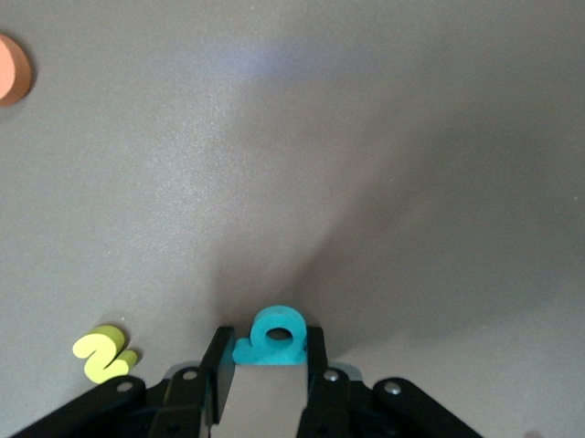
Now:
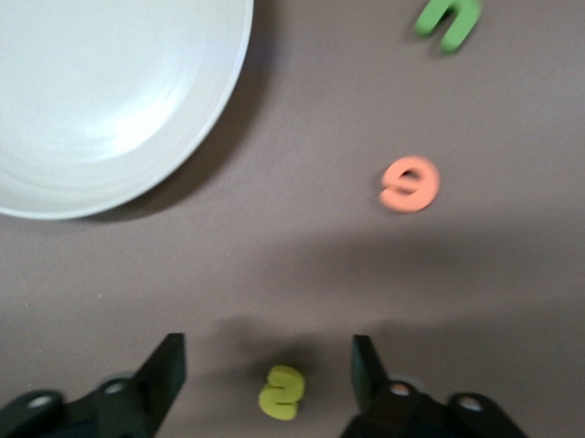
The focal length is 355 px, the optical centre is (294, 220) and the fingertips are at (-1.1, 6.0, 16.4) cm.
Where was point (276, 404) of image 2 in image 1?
[104, 369]
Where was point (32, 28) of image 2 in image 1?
out of view
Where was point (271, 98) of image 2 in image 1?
out of view
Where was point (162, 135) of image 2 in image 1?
out of view
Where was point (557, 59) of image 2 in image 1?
out of view
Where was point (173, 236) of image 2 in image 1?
out of view
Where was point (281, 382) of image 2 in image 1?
[88, 348]
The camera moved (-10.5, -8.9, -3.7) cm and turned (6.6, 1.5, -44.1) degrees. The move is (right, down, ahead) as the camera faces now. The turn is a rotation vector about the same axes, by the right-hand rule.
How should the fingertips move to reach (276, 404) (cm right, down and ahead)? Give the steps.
In image 1: (104, 369)
Lens distortion: small
Corrected for the turn = (104, 369) rotated by (-6.6, -1.5, 44.1) degrees = (19, 228)
Disparity in x = 19 − 276 = -257 px
Pixels from centre = 19 − 294 = -275 px
Depth = (focal length × move right − pixels from centre × move ahead) / disparity = (355 × (-10.5) − (-275) × (-3.7)) / (-257) = (-3727.5 − 1017.5) / (-257) = -4745 / (-257) = 18.5 cm
Right of the camera = (x − centre x) × depth / focal length = (276 − 294) × 18.5 / 355 = -0.9 cm
Down from the camera = (y − centre y) × depth / focal length = (404 − 220) × 18.5 / 355 = 9.6 cm
From the fingertips = (right, down, depth) − fingertips = (-0.9, 9.6, 18.5) − (-1.1, 6.0, 16.4) = (0.2, 3.6, 2.1) cm
Between the fingers? no
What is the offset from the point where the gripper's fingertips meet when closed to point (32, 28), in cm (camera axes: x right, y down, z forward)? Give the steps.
In image 1: out of view, so can't triangulate
Depth by eye ≈ 19.4 cm
Right of the camera ≈ -14.5 cm
Down from the camera ≈ -10.6 cm
From the fingertips = (right, down, depth) − fingertips = (-14.5, -10.6, 19.4) − (-1.1, 6.0, 16.4) = (-13.4, -16.6, 3.0) cm
Between the fingers? no
